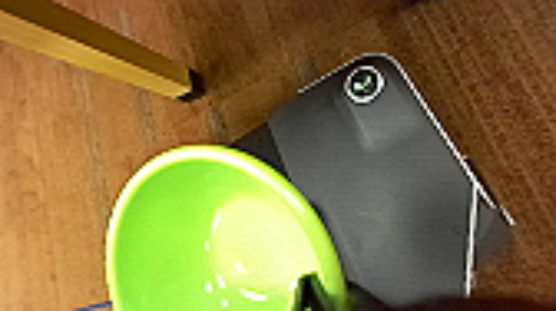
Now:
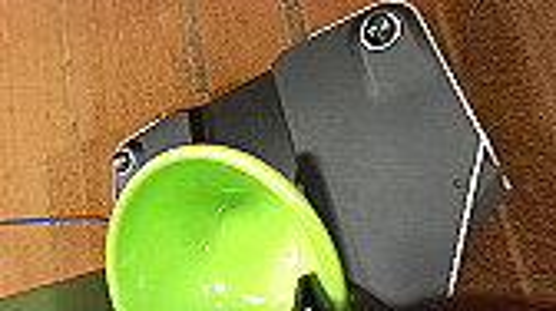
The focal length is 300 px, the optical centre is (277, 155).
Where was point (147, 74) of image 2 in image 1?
hidden
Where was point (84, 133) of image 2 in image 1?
hidden
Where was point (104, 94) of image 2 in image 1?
hidden
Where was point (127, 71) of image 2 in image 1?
hidden
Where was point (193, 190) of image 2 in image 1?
moved
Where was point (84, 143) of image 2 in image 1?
hidden
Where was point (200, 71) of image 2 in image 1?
hidden
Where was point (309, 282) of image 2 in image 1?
on the gripper
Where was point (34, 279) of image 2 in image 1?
out of view
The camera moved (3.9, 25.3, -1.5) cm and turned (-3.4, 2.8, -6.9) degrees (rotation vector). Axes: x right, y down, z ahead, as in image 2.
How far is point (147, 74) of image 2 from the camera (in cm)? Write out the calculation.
Match in image 1: hidden, so can't triangulate
Estimated depth ≈ 101.4 cm
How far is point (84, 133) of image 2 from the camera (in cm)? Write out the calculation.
Match in image 1: hidden, so can't triangulate
Estimated depth ≈ 112.9 cm
